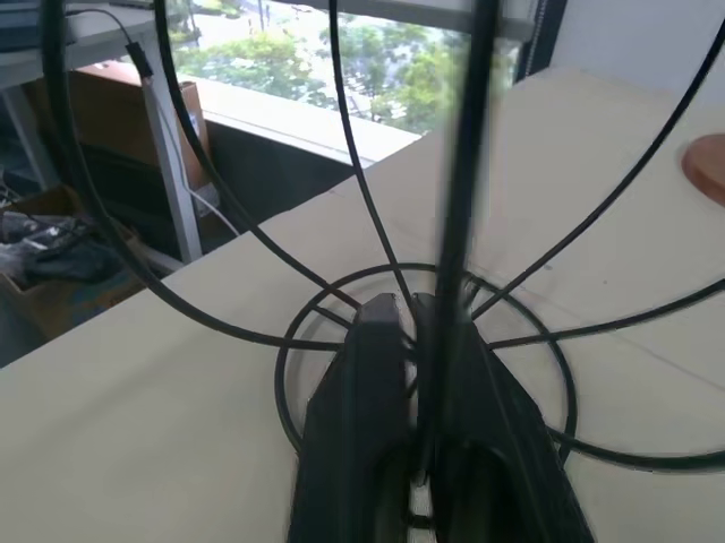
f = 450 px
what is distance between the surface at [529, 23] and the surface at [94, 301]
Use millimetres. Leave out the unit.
938
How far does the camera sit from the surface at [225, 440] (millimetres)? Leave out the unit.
170
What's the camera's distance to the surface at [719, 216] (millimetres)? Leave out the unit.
303
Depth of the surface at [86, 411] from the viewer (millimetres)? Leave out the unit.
179
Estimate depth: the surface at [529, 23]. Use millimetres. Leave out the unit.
658
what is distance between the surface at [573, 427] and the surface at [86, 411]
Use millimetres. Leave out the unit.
198
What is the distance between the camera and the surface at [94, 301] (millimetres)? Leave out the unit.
903
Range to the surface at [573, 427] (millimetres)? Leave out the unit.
181
